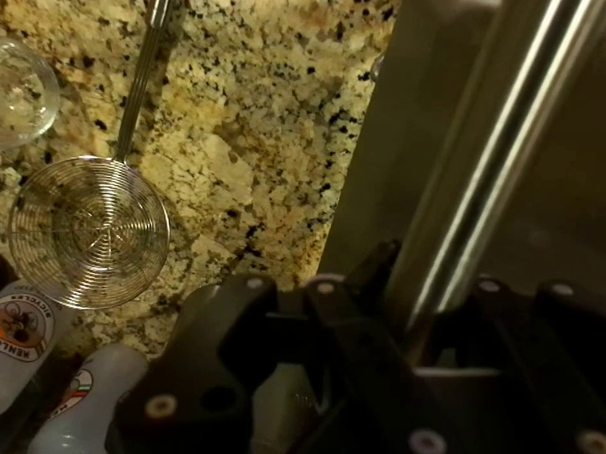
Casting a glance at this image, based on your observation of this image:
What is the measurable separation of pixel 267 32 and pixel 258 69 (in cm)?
3.1

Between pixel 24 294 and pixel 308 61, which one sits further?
pixel 24 294

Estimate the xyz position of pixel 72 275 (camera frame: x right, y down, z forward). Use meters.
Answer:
(-0.240, 0.051, 0.496)

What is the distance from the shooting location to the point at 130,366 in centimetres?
51.0

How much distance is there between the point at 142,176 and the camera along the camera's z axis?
45.3cm

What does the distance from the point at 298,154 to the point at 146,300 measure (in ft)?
0.763

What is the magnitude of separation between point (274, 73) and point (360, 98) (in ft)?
0.253

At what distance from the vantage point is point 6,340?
418 millimetres

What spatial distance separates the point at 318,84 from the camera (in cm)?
41.2

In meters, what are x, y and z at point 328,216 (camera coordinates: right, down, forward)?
(0.025, -0.011, 0.465)

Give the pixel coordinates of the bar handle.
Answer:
(495, 158)

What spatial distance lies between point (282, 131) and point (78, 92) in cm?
18.1

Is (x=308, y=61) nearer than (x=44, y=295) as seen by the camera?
Yes

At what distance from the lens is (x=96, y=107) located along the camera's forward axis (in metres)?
0.426

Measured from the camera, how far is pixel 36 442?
1.401 feet

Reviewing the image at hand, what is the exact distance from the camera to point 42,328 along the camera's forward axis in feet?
1.476

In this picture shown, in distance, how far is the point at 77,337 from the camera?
1.756ft
